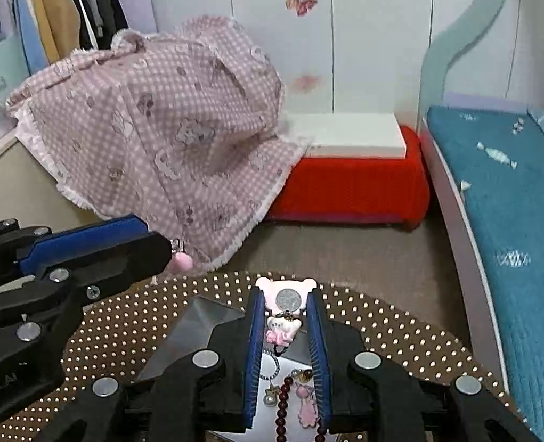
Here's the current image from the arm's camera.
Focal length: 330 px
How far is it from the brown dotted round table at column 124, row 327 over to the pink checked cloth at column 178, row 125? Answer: About 0.610 metres
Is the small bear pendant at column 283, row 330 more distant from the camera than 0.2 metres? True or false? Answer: False
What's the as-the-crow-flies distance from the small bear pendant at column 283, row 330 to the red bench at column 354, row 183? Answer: About 1.112 metres
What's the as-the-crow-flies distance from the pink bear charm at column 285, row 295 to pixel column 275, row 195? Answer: About 1.063 metres
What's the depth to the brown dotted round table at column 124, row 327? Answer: About 0.315 metres
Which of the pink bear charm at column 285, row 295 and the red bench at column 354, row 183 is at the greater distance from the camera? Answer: The red bench
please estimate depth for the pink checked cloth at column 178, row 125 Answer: About 0.801 metres
